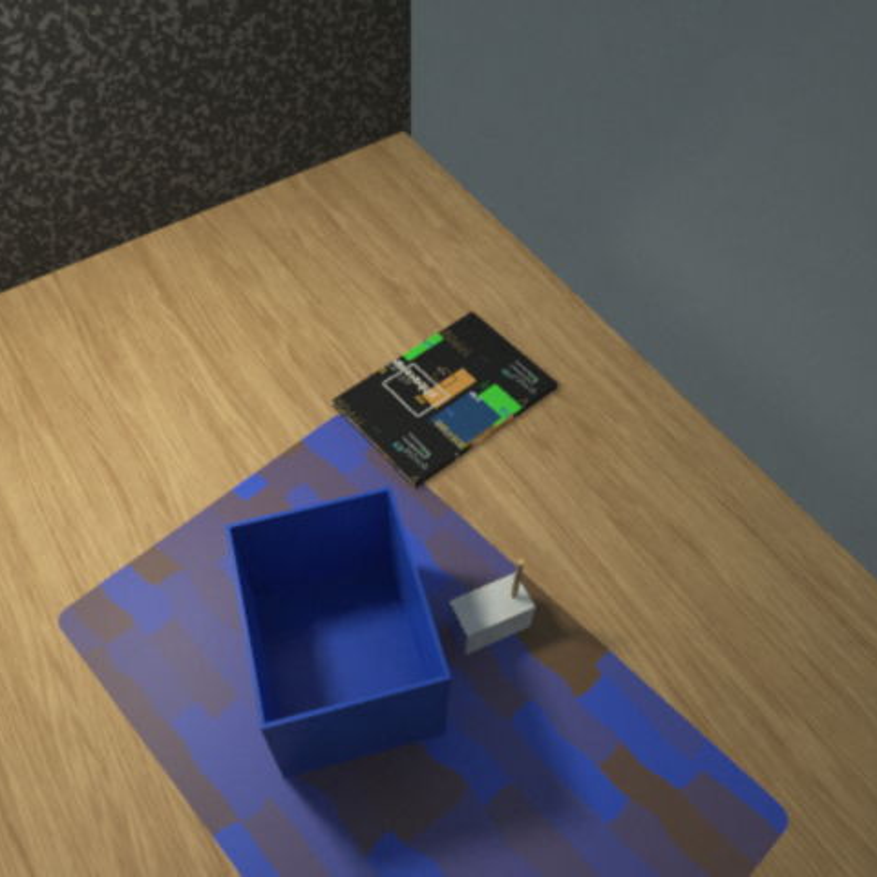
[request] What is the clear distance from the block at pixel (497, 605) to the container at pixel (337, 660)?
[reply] 30 mm
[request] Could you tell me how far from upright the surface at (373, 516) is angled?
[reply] 0 deg
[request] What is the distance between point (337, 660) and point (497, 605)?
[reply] 144 mm
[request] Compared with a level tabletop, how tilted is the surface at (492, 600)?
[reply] 0 deg
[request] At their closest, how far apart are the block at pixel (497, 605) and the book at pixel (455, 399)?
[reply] 135 mm
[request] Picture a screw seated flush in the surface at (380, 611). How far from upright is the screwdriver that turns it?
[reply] 0 deg
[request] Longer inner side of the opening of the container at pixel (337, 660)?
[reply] 156 mm
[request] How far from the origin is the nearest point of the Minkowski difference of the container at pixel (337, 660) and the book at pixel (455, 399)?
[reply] 79 mm
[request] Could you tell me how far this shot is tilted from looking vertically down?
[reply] 35 deg
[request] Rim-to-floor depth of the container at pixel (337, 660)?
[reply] 125 mm
